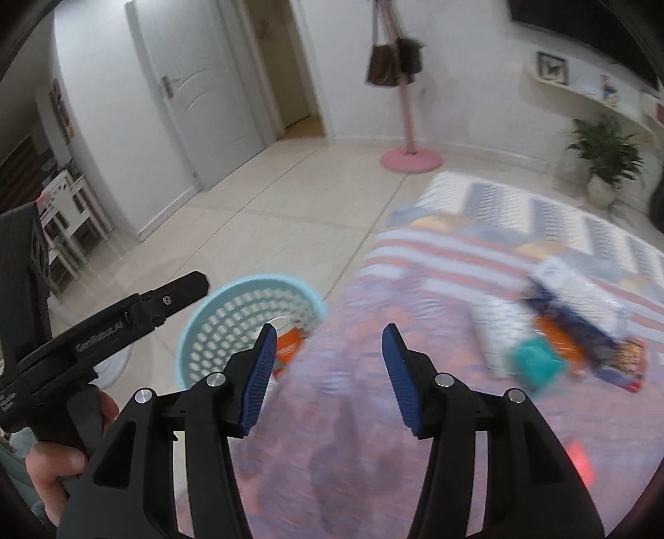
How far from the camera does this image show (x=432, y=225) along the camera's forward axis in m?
0.341

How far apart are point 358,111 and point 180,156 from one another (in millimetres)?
1342

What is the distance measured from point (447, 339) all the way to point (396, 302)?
0.069 metres

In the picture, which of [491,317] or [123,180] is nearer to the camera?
[491,317]

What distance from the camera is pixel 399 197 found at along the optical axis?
1122 mm

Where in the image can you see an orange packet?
[289, 346]

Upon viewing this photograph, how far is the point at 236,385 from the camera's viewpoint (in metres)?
0.072

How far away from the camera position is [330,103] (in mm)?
1556

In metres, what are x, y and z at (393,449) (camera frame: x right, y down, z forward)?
(0.051, 0.148, 0.167)

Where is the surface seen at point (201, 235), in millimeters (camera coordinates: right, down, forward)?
(-721, -190, 1283)

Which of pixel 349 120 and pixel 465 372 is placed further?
pixel 349 120

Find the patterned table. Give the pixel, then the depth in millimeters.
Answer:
[353, 435], 183 millimeters

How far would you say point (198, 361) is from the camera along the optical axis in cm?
38.2

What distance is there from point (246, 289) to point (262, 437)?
29.6 cm

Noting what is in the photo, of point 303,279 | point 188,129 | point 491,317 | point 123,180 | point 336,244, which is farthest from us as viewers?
point 188,129

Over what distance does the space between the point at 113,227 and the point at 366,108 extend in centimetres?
272.2

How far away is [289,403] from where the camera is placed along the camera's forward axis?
216mm

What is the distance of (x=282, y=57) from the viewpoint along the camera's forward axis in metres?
2.207

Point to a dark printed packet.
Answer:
(627,357)

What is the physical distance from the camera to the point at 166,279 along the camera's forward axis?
1.075 m
